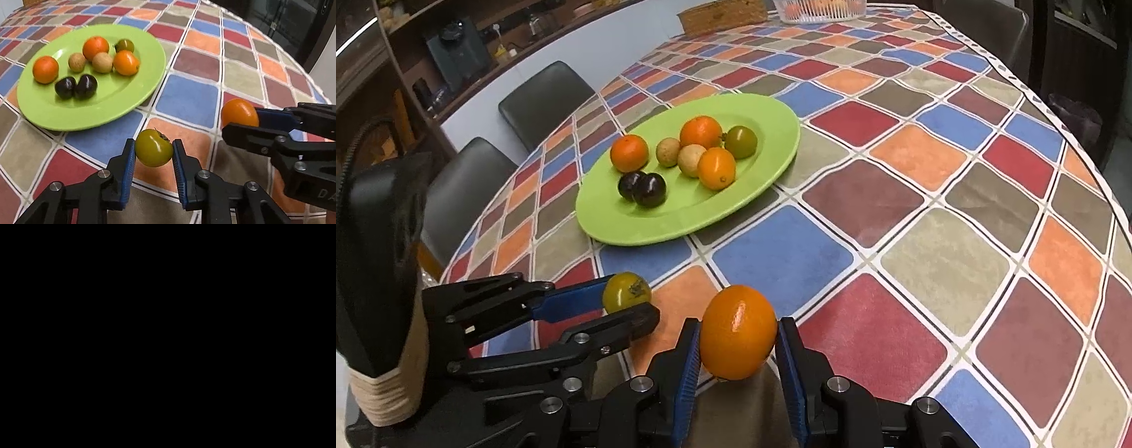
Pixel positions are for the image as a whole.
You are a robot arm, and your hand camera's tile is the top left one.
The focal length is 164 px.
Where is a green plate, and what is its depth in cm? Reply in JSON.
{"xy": [108, 113], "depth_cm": 15.4}
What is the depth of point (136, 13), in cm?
36.5
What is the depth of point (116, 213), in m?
0.112
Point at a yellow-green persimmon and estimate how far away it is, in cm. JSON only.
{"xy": [153, 148], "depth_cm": 10.9}
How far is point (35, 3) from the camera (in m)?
0.543
